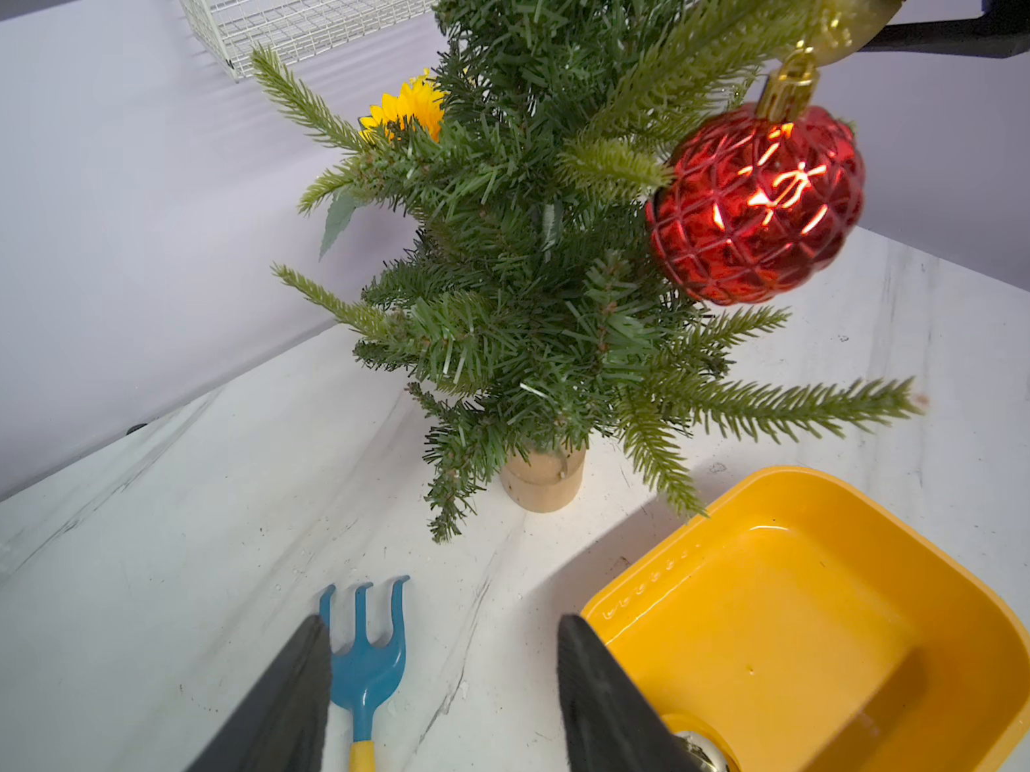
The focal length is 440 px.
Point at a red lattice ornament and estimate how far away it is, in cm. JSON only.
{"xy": [756, 215], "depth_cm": 12.0}
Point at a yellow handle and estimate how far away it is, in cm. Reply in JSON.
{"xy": [361, 751], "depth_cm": 30.0}
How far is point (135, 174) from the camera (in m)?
0.43
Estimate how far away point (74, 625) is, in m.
0.40
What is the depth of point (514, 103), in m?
0.20
